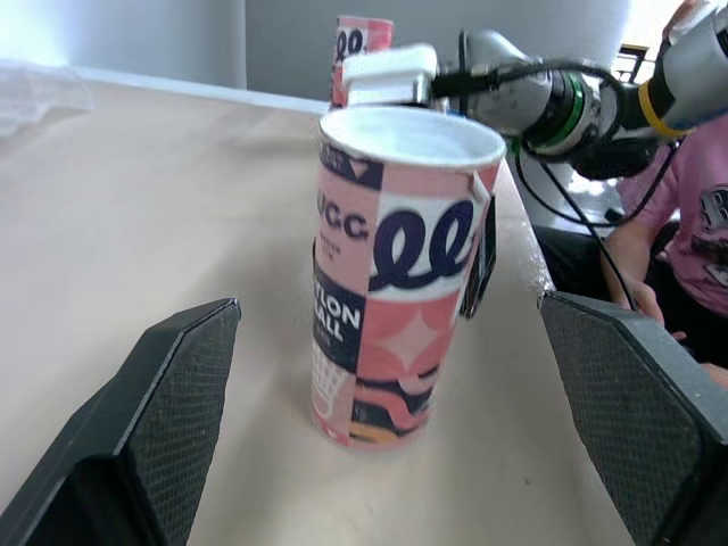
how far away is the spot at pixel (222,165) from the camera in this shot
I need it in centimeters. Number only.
46.7

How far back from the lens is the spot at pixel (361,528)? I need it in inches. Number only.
6.9

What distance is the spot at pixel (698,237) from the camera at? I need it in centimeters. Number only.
83.8

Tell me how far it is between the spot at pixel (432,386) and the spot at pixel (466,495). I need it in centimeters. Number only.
4.9

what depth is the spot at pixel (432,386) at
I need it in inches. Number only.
7.8

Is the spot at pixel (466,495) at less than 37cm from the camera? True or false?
True

